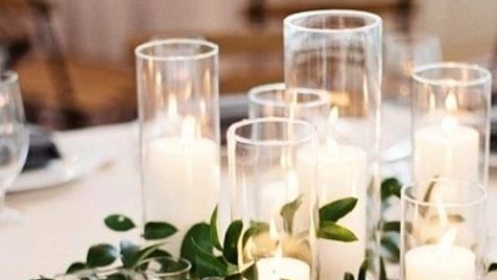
how far away is the white plate @ <62, 168> from the white pillar candle @ <337, 186>
Use a full sentence.
The segment joining the white pillar candle @ <337, 186> and the white plate @ <62, 168> has a length of 0.56 m.

The white pillar candle @ <337, 186> — depth? Use a full sentence.
The white pillar candle @ <337, 186> is at a depth of 2.14 m.

How long is the glass cylinder vase @ <347, 125> in actual size? Use a full sentence.
End to end, the glass cylinder vase @ <347, 125> spans about 0.27 m.

What's the range from the camera to the white plate @ <62, 168>? Use a full sentence.
The white plate @ <62, 168> has a depth from the camera of 2.59 m.

